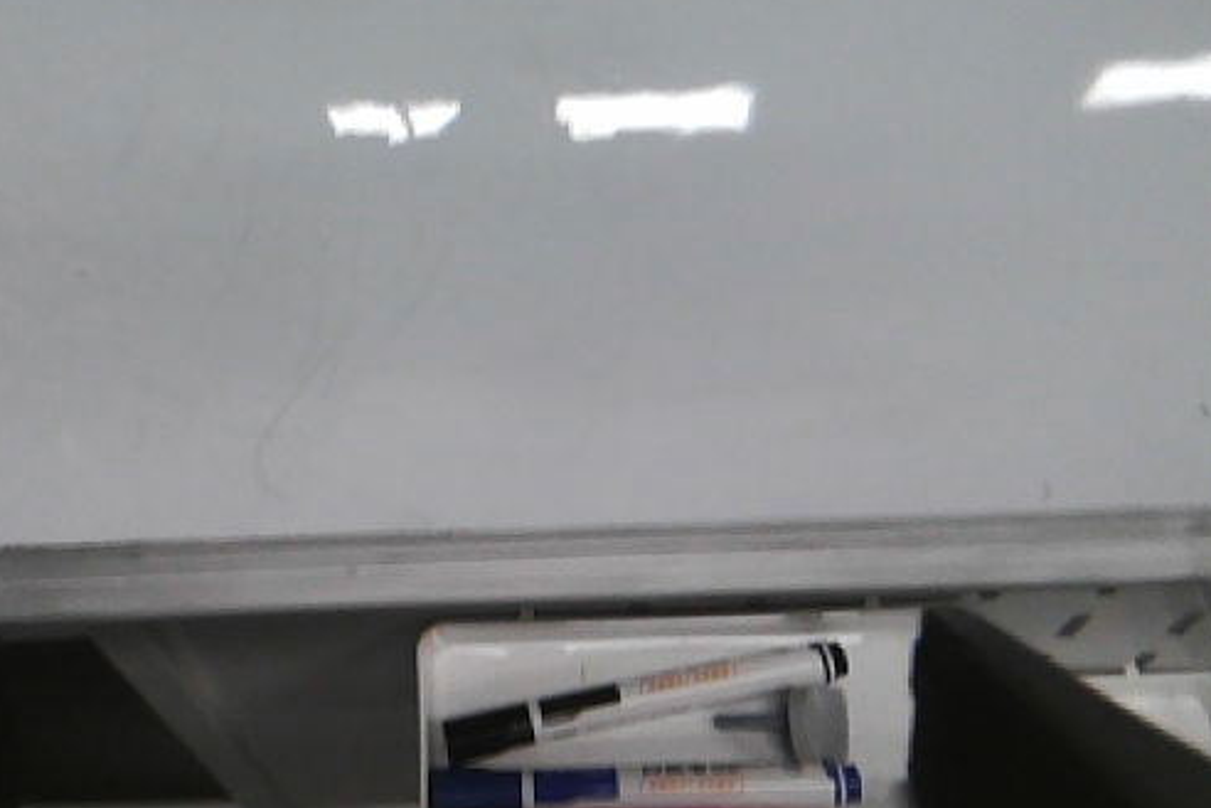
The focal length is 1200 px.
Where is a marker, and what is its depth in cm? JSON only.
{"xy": [648, 695], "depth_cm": 42.0}
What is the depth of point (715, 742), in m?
0.42
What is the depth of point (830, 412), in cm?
27.7
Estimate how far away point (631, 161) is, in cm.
26.0
